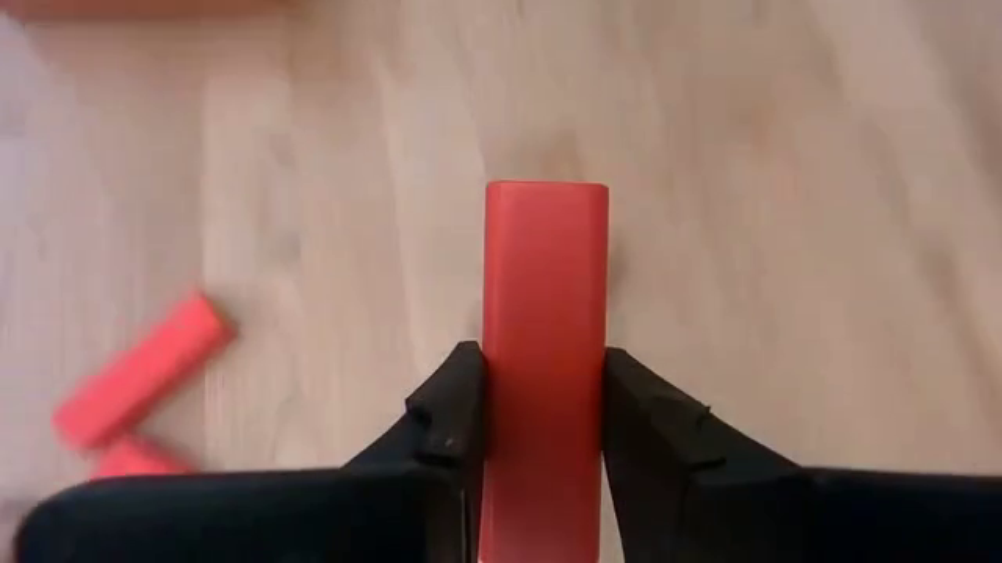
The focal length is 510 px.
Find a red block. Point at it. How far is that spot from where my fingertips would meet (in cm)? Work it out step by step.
Where the fingertips would meet: at (552, 375), depth ≈ 11.0 cm
Red block: at (548, 216), depth ≈ 9.3 cm
Ahead = object depth − fingertip depth = 9.3 − 11.0 = -1.7 cm
Right of the fingertips ≈ -0.2 cm
Down from the fingertips ≈ -3.2 cm
Distance = √(ahead² + right² + down²) = √((-1.7)² + (-0.2)² + (-3.2)²) = 3.6 cm
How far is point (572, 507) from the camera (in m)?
0.09
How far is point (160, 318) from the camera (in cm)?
22.8
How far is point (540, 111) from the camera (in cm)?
25.0
